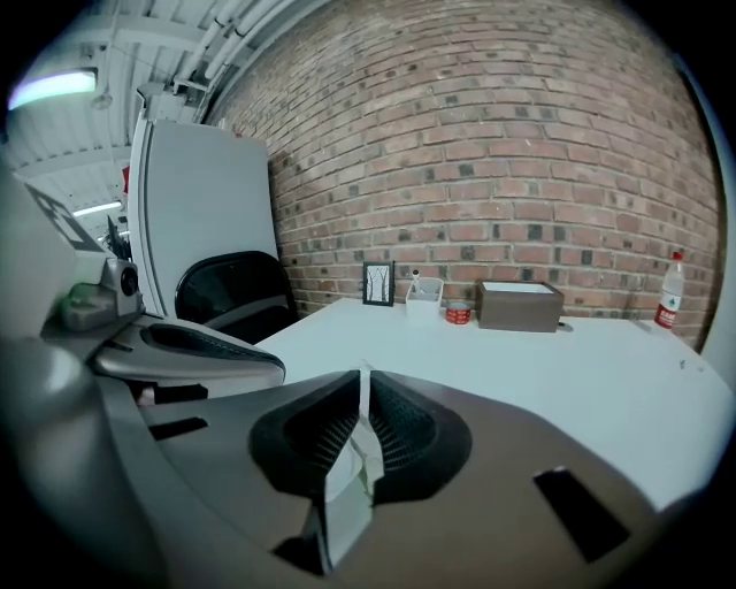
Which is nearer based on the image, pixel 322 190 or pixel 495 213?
pixel 495 213

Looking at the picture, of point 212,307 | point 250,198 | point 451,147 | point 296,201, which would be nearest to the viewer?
point 451,147

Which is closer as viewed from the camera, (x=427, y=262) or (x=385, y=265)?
(x=427, y=262)

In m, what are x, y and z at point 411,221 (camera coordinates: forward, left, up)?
(0.496, -0.135, 0.204)

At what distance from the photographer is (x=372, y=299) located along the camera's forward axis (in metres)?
0.591

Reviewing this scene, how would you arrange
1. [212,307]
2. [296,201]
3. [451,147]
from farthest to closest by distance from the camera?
[296,201], [212,307], [451,147]

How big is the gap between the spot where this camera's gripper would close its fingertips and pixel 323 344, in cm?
30.5

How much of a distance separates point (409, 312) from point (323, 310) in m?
0.303

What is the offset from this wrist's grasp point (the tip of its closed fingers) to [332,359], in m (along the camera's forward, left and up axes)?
(0.227, 0.060, -0.089)

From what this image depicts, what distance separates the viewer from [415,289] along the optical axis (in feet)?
1.594

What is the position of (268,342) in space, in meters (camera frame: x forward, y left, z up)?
(0.409, 0.255, -0.139)

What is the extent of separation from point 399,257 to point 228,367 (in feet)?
1.723

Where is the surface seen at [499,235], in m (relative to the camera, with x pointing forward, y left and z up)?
(0.389, -0.358, 0.145)

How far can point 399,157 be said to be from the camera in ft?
1.469

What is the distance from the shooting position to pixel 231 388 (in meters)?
0.072

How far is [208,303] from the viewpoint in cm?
43.6

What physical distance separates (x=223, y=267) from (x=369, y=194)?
0.541 meters

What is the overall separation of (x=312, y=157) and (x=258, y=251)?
433mm

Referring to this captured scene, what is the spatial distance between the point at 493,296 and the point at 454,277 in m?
0.155

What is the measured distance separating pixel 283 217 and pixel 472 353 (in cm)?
87.9

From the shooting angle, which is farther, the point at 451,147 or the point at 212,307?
the point at 212,307

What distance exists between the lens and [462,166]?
37.9cm

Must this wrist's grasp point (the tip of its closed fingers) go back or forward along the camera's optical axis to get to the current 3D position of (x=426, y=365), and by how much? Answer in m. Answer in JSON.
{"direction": "forward", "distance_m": 0.182}

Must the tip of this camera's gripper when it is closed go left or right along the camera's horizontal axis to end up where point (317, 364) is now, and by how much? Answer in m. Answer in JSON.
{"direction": "left", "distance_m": 0.089}

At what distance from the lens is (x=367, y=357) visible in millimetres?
333

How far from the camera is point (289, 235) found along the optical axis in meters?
0.757

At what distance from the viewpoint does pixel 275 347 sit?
1.259 feet
